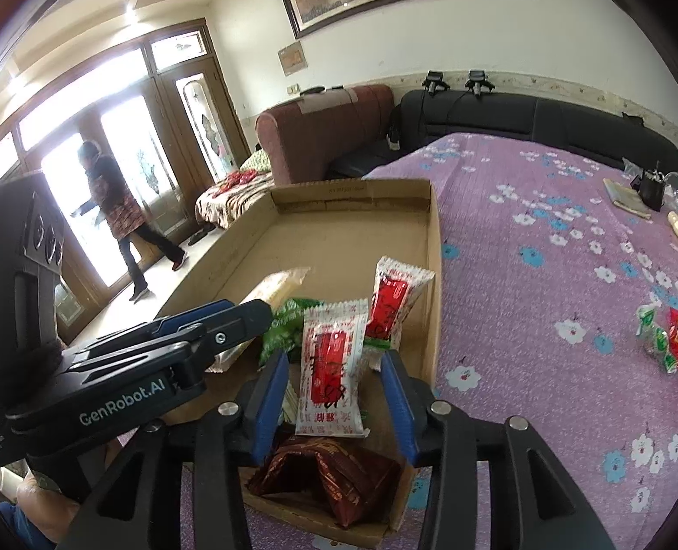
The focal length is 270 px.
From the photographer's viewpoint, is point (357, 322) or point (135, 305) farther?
point (135, 305)

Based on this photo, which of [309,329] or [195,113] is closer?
[309,329]

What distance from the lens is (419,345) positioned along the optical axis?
163mm

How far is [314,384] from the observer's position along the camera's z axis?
0.123 m

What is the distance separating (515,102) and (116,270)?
3596 millimetres

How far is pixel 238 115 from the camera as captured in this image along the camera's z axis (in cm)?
272.2

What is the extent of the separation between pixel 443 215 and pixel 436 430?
25.7cm

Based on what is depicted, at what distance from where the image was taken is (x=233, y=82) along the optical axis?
236.8cm

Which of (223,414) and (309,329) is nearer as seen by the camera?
(223,414)

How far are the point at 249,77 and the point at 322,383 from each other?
321.1cm

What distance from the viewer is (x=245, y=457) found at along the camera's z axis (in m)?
0.058

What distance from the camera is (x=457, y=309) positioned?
0.591 ft

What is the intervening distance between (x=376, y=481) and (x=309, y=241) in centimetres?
23.4

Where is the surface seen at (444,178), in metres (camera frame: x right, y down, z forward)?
(0.154, -0.142, 0.352)

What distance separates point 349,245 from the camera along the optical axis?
26.2cm

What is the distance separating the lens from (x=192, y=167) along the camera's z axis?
8.226ft

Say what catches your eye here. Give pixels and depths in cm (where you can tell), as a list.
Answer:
- open cardboard box (434,254)
- red-and-white snack packet (332,367): 12.5 cm
- person (115,211)
- dark red packet (337,475): 7.9 cm

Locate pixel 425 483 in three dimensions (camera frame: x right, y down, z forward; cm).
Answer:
(4.4, 10.4, 9.8)
